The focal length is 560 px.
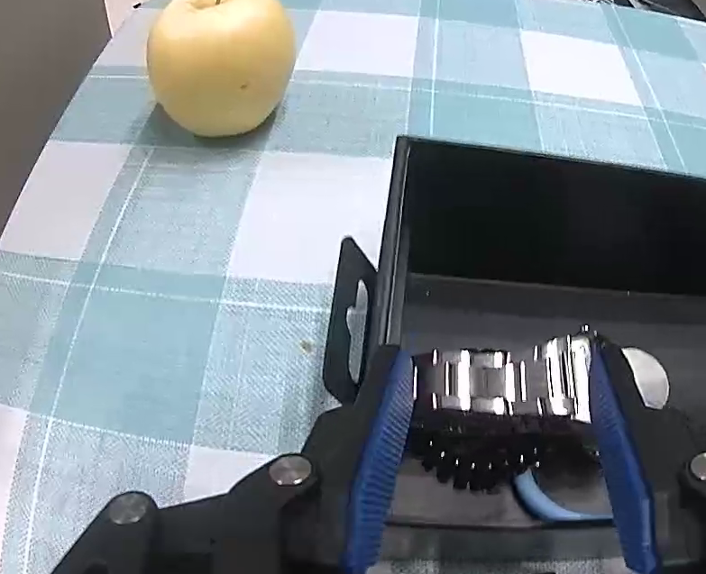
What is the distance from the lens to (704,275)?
20.1cm

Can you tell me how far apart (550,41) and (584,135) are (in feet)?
0.337

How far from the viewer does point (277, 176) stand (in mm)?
261

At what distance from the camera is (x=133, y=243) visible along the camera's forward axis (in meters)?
0.238

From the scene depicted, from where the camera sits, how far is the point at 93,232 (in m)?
0.242

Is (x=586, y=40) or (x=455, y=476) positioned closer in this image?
(x=455, y=476)

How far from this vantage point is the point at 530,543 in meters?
0.120

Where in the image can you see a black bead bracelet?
(487, 458)

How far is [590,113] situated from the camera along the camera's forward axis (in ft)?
0.955

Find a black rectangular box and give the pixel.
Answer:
[613,209]

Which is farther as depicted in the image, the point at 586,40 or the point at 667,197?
the point at 586,40

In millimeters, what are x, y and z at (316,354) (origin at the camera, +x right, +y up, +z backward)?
(-14, -25, -209)

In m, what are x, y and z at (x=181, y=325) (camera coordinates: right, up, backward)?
(-0.069, -0.016, -0.215)

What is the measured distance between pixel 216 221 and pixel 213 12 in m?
0.094

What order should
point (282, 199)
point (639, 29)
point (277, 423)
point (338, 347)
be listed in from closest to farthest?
point (338, 347) < point (277, 423) < point (282, 199) < point (639, 29)

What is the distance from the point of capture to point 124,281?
0.227 metres

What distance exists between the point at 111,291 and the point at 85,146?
0.101m

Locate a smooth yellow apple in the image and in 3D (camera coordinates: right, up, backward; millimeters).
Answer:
(223, 60), at (-61, 95, -226)

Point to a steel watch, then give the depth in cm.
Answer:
(487, 382), 15.5 cm

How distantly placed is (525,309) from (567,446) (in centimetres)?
6.0

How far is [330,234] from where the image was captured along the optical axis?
24.1 centimetres
